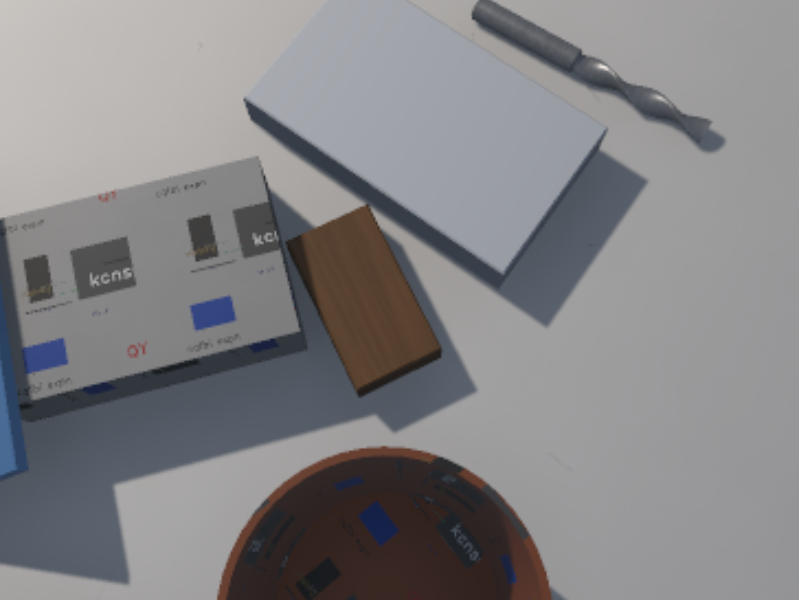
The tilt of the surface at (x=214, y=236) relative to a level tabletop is 0°.
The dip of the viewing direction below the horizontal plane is 76°.
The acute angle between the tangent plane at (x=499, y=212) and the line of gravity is 90°.
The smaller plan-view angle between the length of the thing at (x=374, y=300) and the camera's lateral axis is 64°.
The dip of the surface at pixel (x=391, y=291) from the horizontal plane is 0°.
